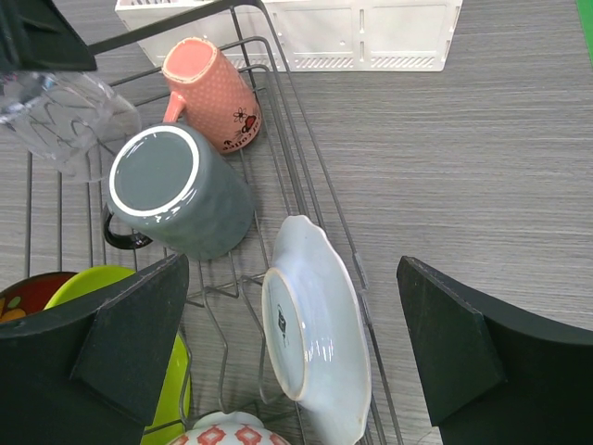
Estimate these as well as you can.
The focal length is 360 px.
Question: In terms of the image's left and right, which way does the white plate at [313, 328] go to reach the dark grey mug at [176, 192]?
Answer: left

Question: In the image, does the gripper appear to the left of the pink mug at [210, 93]?
Answer: no

Question: Versus the pink mug at [210, 93], is the white plate at [313, 328] closer or farther in camera depth?
Answer: closer

Question: The direction from the dark grey mug at [176, 192] to the white plate at [313, 328] in the image: down or up?
Answer: down

Question: would the gripper's fingertips end up short of the dark grey mug at [176, 192] after going 2 inches forward?
Answer: yes

